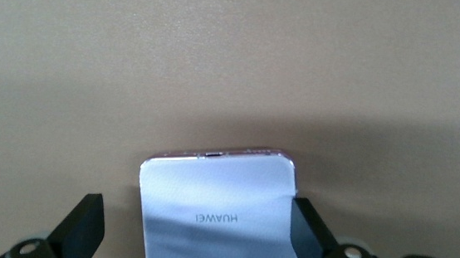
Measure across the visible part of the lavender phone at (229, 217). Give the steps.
Actual size: about 7.0 cm
Edges: (143, 221), (290, 215)
Size in the image = sqrt((290 - 143)^2 + (221 - 215)^2) = 147 px
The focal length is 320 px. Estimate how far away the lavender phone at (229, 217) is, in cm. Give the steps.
Distance from the camera = focal length * actual size / size in the image = 320 * 7.0 / 147 = 15.2 cm
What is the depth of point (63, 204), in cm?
17.8
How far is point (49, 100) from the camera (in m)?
0.18
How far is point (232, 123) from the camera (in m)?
0.16
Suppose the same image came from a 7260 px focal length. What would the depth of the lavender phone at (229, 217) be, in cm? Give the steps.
Distance from the camera = focal length * actual size / size in the image = 7260 * 7.0 / 147 = 345.7 cm
